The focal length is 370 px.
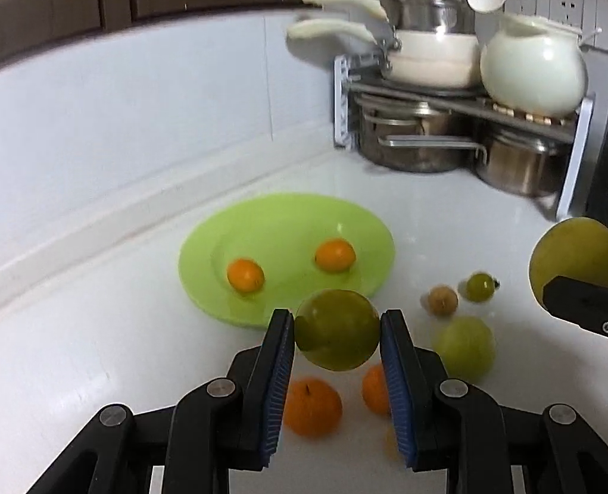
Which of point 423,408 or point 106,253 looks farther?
point 106,253

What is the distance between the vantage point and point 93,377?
0.864 feet

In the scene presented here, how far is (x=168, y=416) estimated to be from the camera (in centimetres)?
7.3

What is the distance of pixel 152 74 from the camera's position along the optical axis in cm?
38.2

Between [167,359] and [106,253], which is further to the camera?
[106,253]

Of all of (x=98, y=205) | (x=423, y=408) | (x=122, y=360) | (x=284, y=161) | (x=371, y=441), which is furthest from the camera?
(x=284, y=161)

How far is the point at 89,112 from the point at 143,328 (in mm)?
249

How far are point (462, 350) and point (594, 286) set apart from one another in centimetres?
12.8

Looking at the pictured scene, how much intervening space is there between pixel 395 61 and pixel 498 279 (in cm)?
35.0

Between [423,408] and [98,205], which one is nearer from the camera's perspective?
[423,408]

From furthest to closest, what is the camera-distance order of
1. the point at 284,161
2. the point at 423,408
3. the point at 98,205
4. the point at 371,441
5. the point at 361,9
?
the point at 284,161 > the point at 361,9 > the point at 98,205 > the point at 371,441 > the point at 423,408

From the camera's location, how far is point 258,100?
1.663 feet

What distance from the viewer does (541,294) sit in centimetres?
14.5

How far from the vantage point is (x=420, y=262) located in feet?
1.196

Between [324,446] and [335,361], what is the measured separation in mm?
138

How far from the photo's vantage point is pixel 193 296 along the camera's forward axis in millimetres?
315

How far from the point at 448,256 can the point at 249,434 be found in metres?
0.346

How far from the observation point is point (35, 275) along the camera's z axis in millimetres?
356

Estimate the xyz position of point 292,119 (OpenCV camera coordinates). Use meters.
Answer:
(-0.020, -0.205, 0.567)

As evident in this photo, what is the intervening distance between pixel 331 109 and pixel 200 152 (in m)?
0.261

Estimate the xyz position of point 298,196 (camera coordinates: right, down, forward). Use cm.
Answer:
(-0.8, -6.3, 45.4)

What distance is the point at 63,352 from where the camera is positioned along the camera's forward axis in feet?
0.926

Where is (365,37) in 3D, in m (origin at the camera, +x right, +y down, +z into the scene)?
(0.087, -0.309, 0.474)
